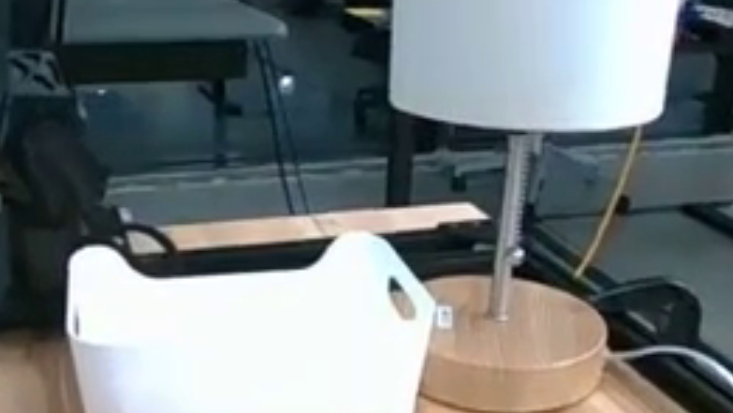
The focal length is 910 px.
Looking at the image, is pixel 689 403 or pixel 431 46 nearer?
pixel 431 46

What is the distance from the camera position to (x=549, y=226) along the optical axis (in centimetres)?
345.5

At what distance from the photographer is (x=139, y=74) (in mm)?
1037

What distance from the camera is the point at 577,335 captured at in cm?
58.6

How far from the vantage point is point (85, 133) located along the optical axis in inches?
24.19

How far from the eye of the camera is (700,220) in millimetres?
3732

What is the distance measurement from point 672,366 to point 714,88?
4.43 meters

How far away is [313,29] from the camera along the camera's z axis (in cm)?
369.0

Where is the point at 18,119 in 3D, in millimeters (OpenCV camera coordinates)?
(-219, -55, 569)

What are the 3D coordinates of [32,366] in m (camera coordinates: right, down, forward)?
(-0.219, 0.104, 0.574)

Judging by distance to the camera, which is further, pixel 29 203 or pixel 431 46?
pixel 29 203

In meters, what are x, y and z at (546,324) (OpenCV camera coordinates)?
(0.116, 0.078, 0.598)

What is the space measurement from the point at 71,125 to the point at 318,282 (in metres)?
0.19

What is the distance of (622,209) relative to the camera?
379.5 centimetres

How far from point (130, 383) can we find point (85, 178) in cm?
20.9

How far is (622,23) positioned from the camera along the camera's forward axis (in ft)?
1.61

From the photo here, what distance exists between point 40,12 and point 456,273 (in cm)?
36.1

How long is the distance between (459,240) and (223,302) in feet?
0.87

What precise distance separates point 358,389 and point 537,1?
0.22 metres

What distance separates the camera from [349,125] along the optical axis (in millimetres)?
3823
